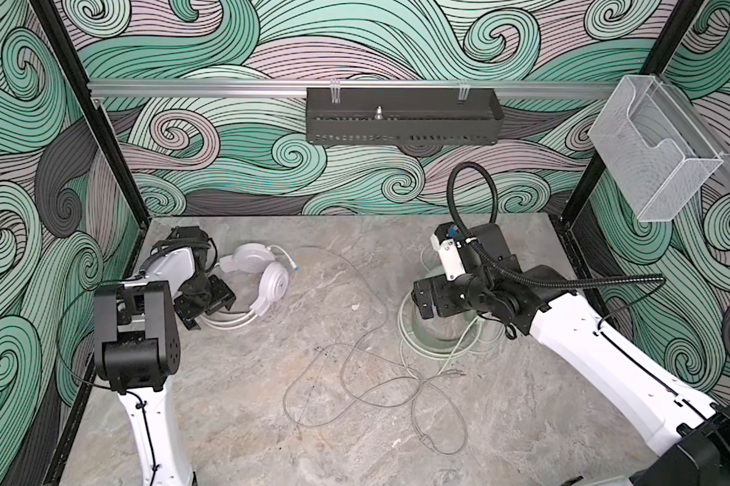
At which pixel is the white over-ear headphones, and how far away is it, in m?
(252, 258), 1.069 m
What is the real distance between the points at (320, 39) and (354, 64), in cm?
9.1
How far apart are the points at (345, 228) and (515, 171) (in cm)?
47.6
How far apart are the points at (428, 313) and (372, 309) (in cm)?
31.8
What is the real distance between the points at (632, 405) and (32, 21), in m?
1.126
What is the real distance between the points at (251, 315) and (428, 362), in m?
0.402
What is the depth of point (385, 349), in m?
0.988
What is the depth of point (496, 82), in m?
0.987
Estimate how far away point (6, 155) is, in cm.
76.8
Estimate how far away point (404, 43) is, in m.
0.931
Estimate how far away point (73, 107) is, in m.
0.975
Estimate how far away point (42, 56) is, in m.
0.869
